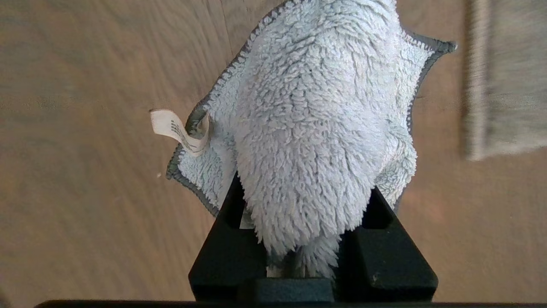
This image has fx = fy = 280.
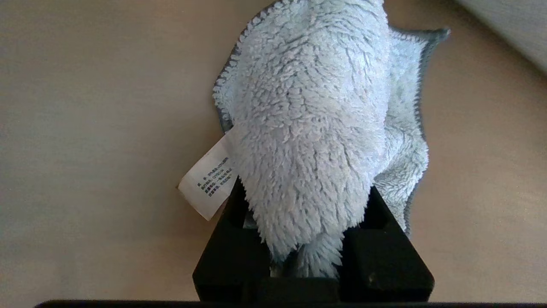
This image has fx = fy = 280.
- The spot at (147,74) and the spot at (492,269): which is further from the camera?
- the spot at (492,269)
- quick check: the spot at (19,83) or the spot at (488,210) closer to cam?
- the spot at (19,83)
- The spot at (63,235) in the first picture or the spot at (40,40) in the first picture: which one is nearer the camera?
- the spot at (40,40) in the first picture
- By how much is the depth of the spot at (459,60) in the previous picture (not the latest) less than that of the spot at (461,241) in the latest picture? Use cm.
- 5.6 cm
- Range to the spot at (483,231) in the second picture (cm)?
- approx. 23.9 cm
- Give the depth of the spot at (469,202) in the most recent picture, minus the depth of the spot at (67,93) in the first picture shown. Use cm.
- 5.6 cm
